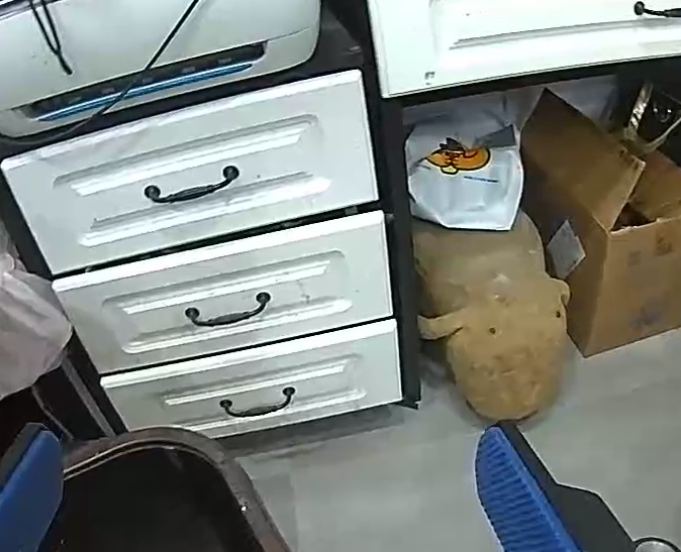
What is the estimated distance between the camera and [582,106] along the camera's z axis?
110.8 cm

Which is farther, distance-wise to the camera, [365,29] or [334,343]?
[334,343]

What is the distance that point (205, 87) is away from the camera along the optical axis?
2.043ft

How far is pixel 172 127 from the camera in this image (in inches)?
25.56

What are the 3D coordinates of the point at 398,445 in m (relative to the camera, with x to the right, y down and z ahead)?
(0.096, 0.271, 0.972)

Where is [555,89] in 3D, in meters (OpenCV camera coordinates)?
(0.409, -0.346, 1.086)

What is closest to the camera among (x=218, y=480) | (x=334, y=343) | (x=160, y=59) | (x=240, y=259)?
(x=218, y=480)

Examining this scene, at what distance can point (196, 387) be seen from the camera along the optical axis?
34.13 inches

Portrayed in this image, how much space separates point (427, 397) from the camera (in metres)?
1.036

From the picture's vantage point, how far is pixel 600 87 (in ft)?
3.678

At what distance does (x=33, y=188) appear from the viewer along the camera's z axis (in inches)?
26.00

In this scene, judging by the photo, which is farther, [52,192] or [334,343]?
[334,343]

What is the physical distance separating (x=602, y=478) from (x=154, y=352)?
695 millimetres

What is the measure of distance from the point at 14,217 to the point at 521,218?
2.501 ft

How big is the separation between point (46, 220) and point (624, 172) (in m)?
0.828

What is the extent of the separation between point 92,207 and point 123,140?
0.098m

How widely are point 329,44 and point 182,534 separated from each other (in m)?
0.514

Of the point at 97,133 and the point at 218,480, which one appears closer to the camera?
the point at 218,480

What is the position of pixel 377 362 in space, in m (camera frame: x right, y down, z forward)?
(0.054, 0.126, 0.901)

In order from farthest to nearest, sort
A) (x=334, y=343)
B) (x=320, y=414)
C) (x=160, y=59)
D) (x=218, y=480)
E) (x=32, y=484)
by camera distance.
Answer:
(x=320, y=414) → (x=334, y=343) → (x=160, y=59) → (x=218, y=480) → (x=32, y=484)

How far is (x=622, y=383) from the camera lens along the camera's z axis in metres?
0.995

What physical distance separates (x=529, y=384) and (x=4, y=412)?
0.847 metres

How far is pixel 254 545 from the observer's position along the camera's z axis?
33.0 centimetres
